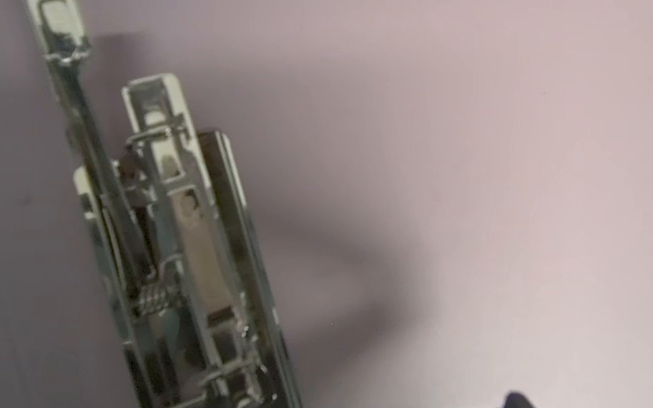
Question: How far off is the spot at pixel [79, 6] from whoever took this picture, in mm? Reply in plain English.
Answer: Along the camera's viewing axis, the spot at pixel [79, 6] is 111 millimeters out.

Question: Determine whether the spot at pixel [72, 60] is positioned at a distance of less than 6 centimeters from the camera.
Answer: no

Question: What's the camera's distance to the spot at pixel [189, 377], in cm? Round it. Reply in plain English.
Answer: From the viewpoint of this photo, the spot at pixel [189, 377] is 11 centimeters away.

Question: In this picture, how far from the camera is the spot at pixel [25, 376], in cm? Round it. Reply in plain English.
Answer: From the lens, the spot at pixel [25, 376] is about 11 centimeters away.

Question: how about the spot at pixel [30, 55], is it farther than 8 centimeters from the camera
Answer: yes

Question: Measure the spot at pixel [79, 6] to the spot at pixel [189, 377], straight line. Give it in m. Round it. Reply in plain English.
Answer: From the spot at pixel [79, 6] to the spot at pixel [189, 377] it is 0.08 meters.

